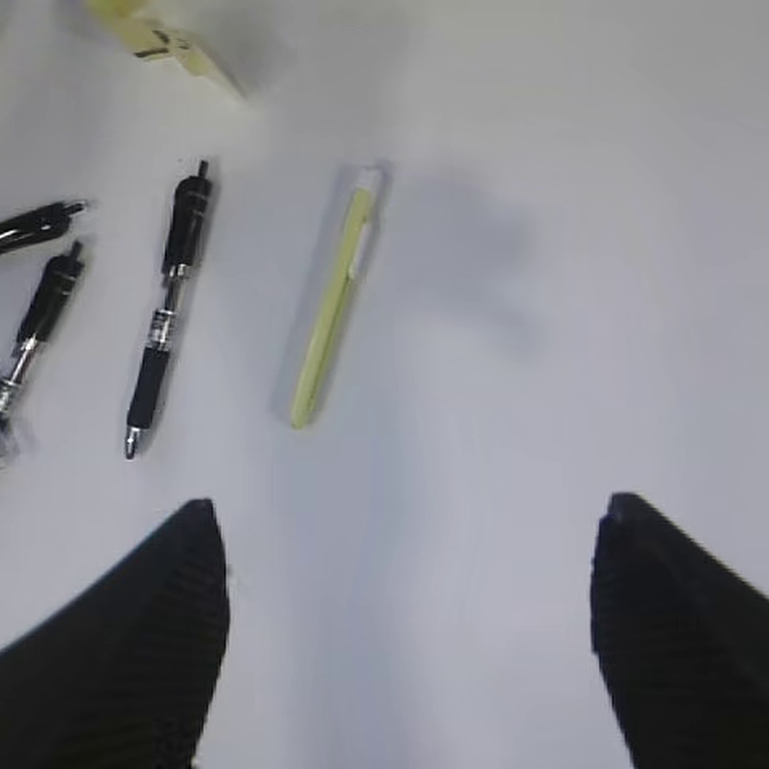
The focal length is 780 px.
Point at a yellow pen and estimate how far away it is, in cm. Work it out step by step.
Position in the image: (356, 228)
Edges: (299, 429), (375, 167)
Apparent size = √((375 − 299)² + (429 − 167)²) = 273 px
Actual size ≈ 12.8 cm
Distance from the camera = focal length × actual size / apparent size = 780 × 12.8 / 273 = 36.6 cm
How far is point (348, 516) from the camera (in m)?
0.372
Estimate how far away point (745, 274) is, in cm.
36.1
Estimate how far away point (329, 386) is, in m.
0.376
